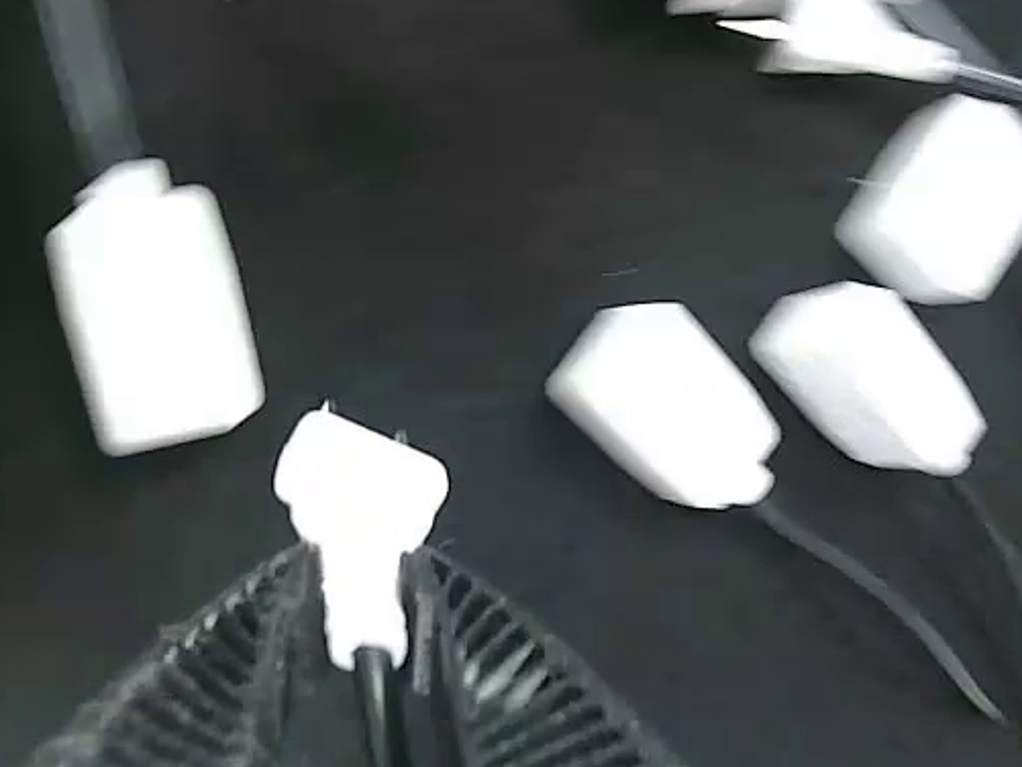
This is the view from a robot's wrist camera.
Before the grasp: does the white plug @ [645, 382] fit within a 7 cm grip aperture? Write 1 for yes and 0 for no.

1

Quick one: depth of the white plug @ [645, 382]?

22.4 cm.

